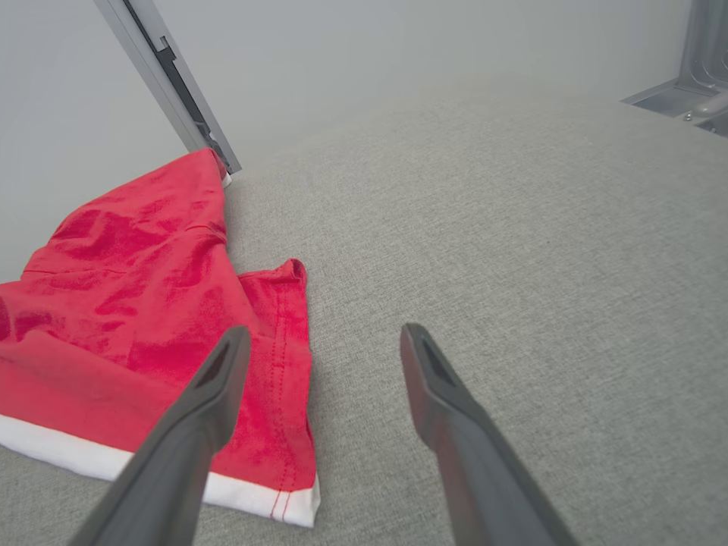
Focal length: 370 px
the spot at pixel (556, 379) camera depth (cm) = 15
the spot at pixel (381, 459) depth estimate (cm) = 14
the spot at pixel (659, 378) camera distance (cm) = 14
the spot at pixel (674, 209) z distance from camera (cm) = 19
line length the spot at pixel (686, 143) to the spot at pixel (381, 459) (cm) = 24
the spot at pixel (556, 379)–the spot at pixel (494, 362) distance (cm) = 2
nearer item, the spot at pixel (686, 143) vs the spot at pixel (494, 362) = spot at pixel (494, 362)
